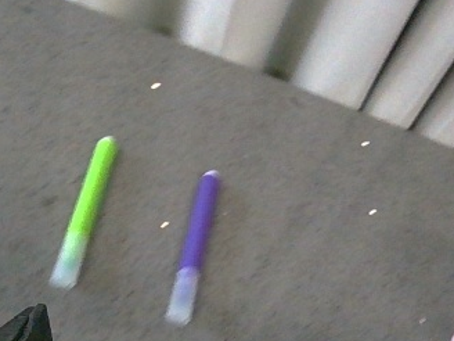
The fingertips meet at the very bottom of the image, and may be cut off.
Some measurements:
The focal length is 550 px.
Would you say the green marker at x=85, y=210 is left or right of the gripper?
Left

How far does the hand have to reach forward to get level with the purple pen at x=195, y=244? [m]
Around 0.256 m

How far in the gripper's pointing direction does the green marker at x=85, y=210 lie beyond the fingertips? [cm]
Around 26.0 cm

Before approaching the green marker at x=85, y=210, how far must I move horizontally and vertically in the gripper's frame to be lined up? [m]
Left 0.102 m, then down 0.122 m

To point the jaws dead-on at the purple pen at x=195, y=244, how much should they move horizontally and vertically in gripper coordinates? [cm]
Left 2.5 cm, then down 14.9 cm

